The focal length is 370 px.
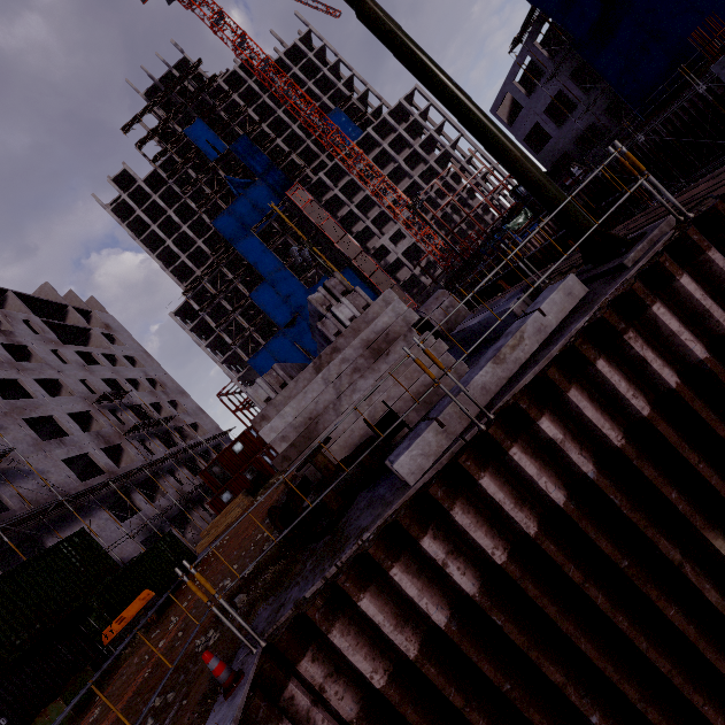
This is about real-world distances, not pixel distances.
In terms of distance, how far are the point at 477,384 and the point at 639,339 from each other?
6.52ft

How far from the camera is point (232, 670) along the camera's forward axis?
4.17m

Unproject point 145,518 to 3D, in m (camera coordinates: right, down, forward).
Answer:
(-14.92, 10.73, 25.20)

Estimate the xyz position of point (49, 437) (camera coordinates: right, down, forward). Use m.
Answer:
(-27.18, 6.49, 31.92)

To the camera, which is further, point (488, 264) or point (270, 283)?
point (270, 283)

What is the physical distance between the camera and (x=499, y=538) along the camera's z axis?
4.44m

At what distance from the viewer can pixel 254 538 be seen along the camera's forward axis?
1167 centimetres

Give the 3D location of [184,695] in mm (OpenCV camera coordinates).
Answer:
(-2533, 4738, 5206)

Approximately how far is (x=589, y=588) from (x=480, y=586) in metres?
1.29

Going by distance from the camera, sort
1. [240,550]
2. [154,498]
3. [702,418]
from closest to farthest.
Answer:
[702,418]
[240,550]
[154,498]

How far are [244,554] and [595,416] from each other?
10.3 metres

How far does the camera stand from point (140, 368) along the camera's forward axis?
155 ft

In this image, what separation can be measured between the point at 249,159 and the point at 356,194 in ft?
67.1

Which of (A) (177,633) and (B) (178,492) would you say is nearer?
(A) (177,633)

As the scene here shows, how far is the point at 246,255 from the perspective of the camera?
62.8 meters

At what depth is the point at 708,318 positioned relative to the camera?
457 cm

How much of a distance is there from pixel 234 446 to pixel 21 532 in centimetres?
1621

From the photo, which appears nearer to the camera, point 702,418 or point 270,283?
point 702,418

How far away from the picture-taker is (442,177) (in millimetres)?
66415

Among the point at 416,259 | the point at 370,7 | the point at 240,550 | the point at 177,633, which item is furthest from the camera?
the point at 416,259

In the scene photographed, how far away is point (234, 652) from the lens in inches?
201

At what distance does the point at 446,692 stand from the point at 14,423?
32267 mm

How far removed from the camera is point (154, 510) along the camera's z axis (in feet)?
96.0
